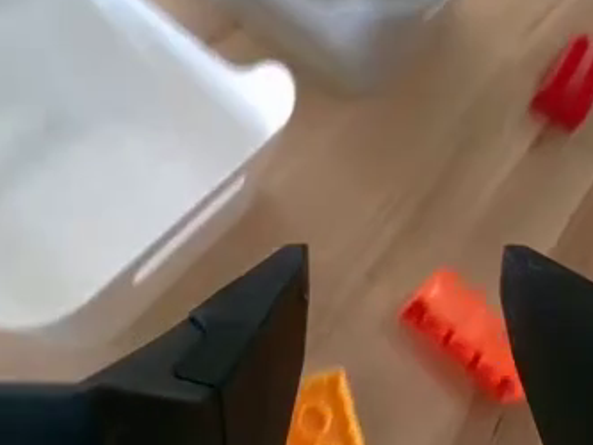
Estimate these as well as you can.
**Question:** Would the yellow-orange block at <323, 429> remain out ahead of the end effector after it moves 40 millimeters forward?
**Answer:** yes

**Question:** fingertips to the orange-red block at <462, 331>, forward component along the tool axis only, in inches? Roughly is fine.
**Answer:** approximately 5 inches

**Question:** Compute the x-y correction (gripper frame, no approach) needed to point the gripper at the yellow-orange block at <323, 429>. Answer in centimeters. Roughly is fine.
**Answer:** 3 centimeters to the left, 12 centimeters down

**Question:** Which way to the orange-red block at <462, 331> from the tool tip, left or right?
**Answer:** right

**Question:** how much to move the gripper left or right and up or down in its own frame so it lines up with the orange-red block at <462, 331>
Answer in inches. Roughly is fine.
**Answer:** 1 inch to the right, 4 inches down

